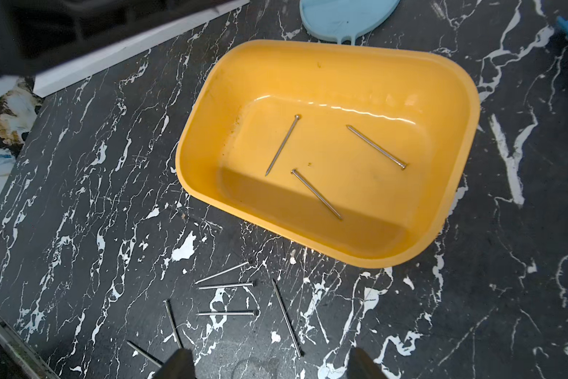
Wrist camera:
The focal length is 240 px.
What is the two-direction offset between the gripper axis and the yellow storage box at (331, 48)?
A. right 0.054 meters, down 0.119 meters
B. left 0.054 meters, down 0.119 meters
C. right 0.054 meters, up 0.119 meters
D. left 0.054 meters, up 0.119 meters

C.

Give the along-axis distance from the fingertip plane to the yellow storage box.
A. 0.134 meters
B. 0.091 meters
C. 0.199 meters

C.

